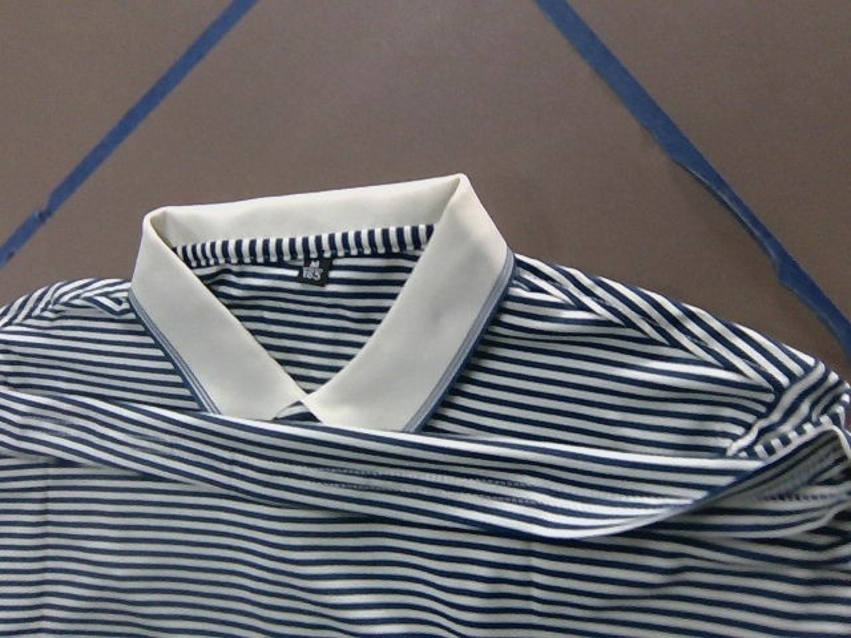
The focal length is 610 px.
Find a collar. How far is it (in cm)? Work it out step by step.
Pixel: (396, 379)
Edge pixels: (312, 192), (338, 425)
Span in the image = sqrt((338 - 312)^2 + (425 - 192)^2) = 234 px
True span: about 10.8 cm
Depth = focal length * true span / span in the image = 610 * 10.8 / 234 = 28.2 cm
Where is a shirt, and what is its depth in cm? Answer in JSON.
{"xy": [343, 418], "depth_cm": 28.1}
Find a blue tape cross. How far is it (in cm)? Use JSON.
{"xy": [689, 156], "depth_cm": 24.8}
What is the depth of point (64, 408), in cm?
31.7
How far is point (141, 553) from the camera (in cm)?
30.8
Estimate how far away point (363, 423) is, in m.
0.279
